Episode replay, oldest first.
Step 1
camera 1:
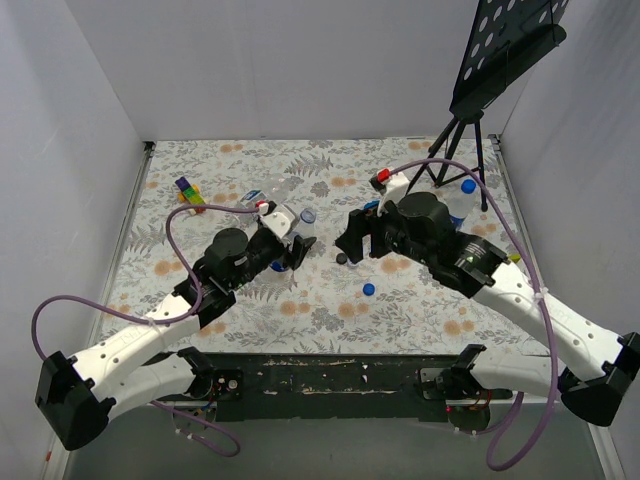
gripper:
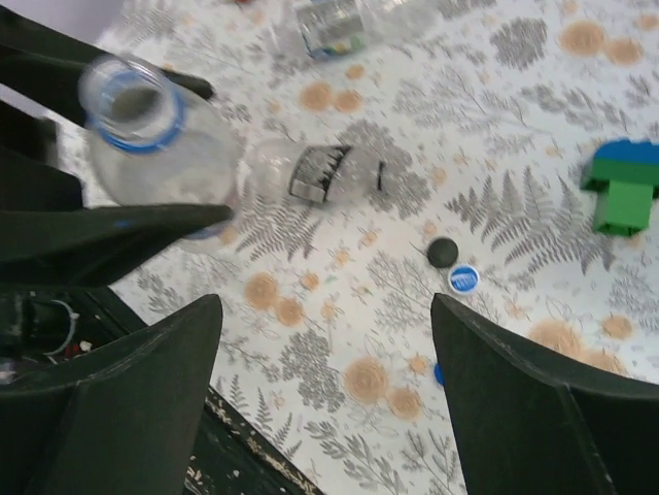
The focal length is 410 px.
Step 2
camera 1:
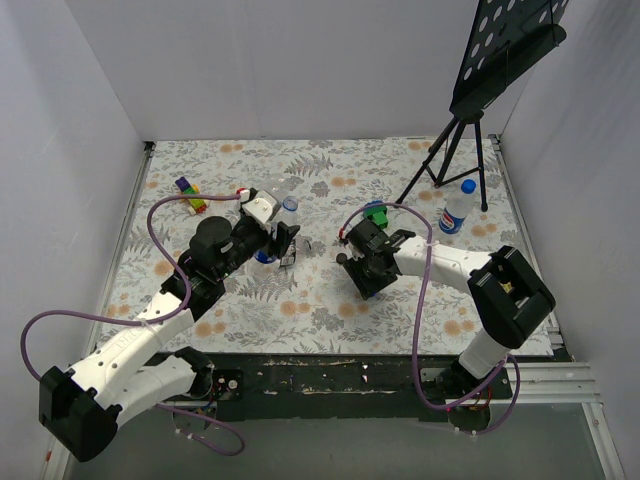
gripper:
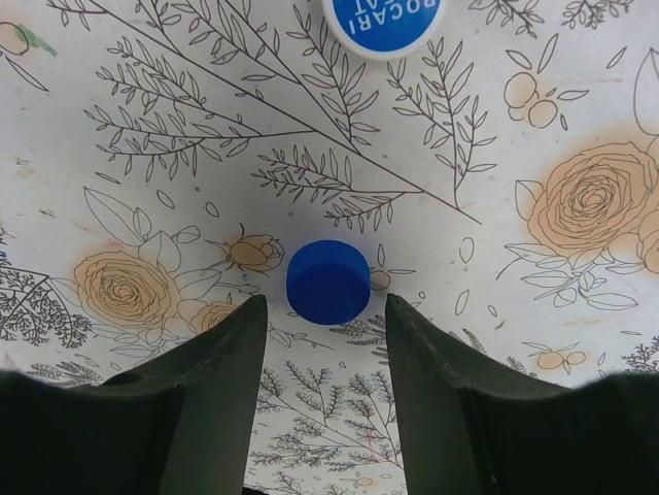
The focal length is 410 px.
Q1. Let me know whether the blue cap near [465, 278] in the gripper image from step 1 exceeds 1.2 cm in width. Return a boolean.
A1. True

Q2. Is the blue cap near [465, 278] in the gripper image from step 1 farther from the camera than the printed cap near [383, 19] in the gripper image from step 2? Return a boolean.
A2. True

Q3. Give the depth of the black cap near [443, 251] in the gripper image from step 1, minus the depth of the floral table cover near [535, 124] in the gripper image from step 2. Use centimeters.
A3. 27.3

